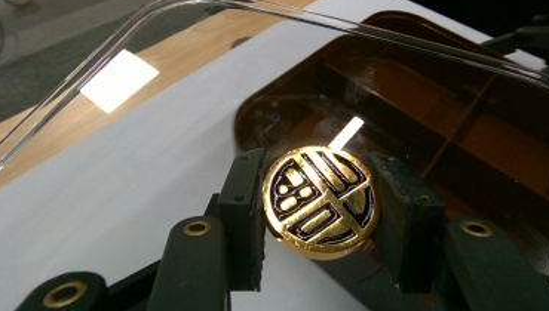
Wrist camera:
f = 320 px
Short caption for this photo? Gripper holding a patterned gold disc
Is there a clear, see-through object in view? Yes, a clear plastic-looking piece with a rounded edge is in view.
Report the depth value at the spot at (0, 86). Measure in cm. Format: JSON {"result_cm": 124.2}
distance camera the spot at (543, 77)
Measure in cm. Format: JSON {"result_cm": 28.7}
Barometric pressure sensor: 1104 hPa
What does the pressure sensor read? 1104 hPa
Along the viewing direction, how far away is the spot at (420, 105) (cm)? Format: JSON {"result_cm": 32.5}
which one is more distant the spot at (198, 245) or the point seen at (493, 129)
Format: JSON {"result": "point seen at (493, 129)"}
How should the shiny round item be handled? Grip it gently by its rim so its decorated face doesn't get scratched.
